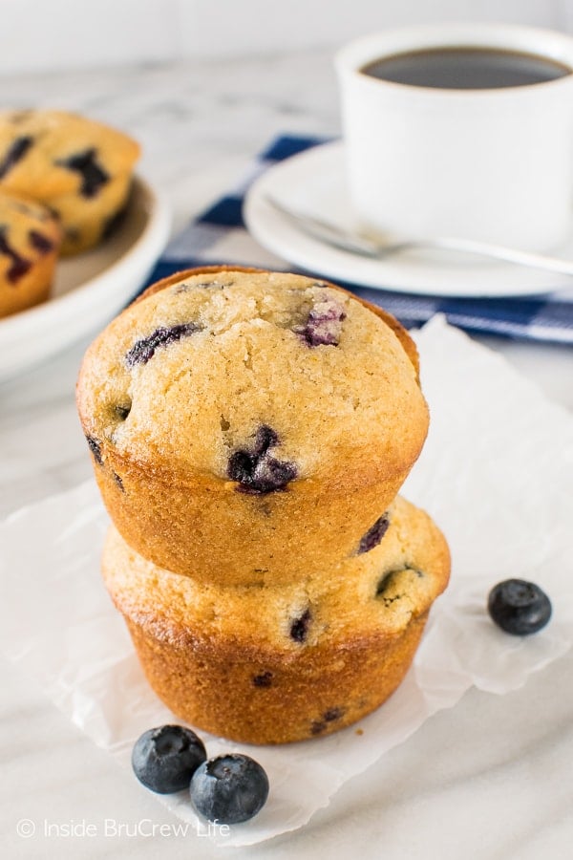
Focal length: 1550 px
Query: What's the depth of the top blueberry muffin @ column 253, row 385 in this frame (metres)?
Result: 0.303 metres
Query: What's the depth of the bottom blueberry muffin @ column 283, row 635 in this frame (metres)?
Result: 0.322 metres
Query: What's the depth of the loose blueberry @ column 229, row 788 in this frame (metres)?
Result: 0.311 metres
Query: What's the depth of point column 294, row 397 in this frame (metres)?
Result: 0.302 metres
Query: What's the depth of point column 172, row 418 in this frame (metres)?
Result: 0.303 metres
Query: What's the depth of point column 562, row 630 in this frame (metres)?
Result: 0.357 metres
